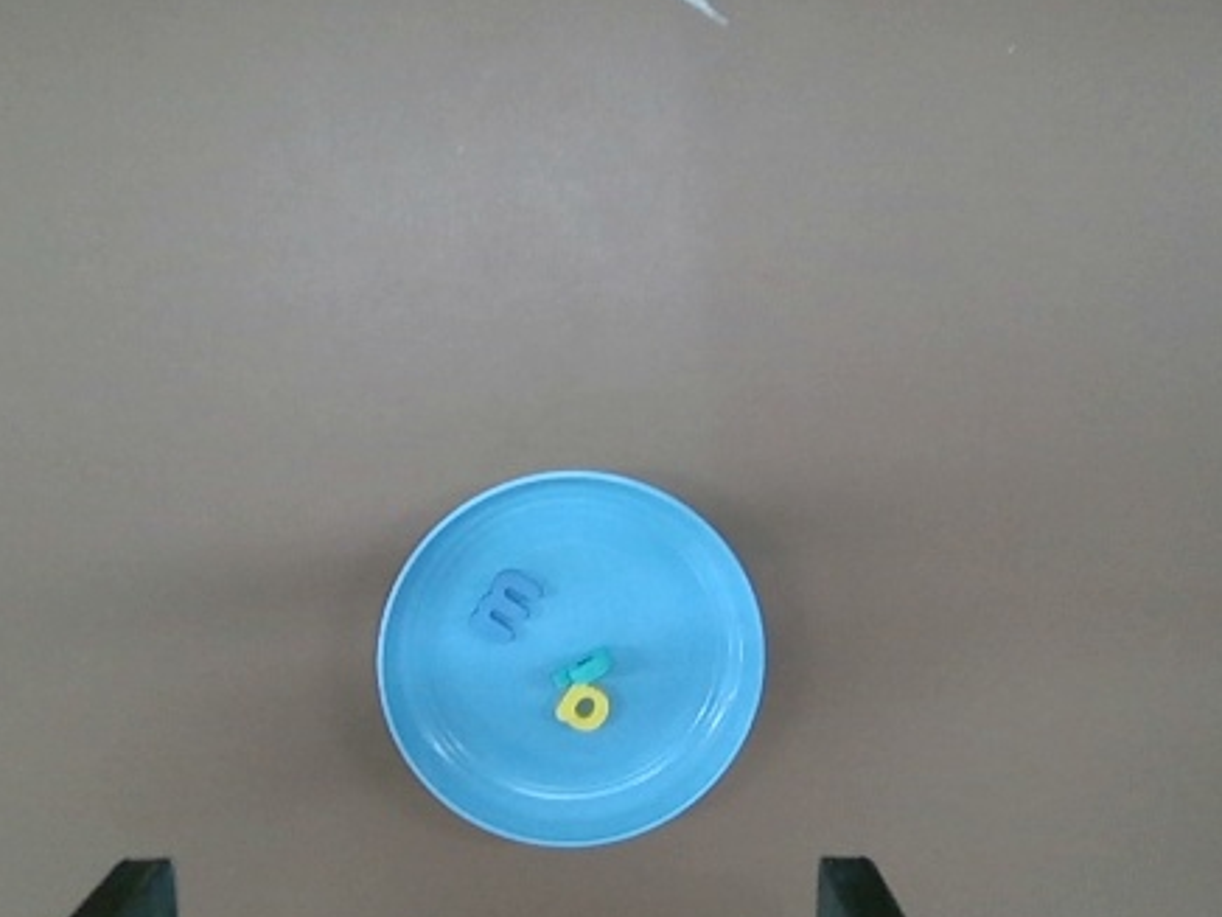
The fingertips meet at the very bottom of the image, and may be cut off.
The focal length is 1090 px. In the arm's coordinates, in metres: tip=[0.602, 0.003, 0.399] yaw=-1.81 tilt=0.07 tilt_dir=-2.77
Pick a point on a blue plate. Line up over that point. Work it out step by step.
Blue plate: pixel (556, 570)
Spot straight below the gripper: (517, 485)
Gap right in the image ≈ 0.019 m
Gap up in the image ≈ -0.049 m
Image right, in the arm's axes = (cos(yaw), sin(yaw)) = (cos(-1.81), sin(-1.81)) = (-0.237, -0.972)
Image up, in the arm's axes = (-sin(yaw), cos(yaw)) = (0.972, -0.237)
Move = gap right × image right + gap up × image up = 0.019 × (-0.237, -0.972) + (-0.049) × (0.972, -0.237) = (-0.052, -0.007) m
New position = tip + move = (0.602, 0.003) + (-0.052, -0.007) = (0.550, -0.004) m
Length of the move = √((-0.052)² + (-0.007)²) = 0.052 m
Lined up already (within 0.02 m)? 0.052 ≥ 0.02, so no
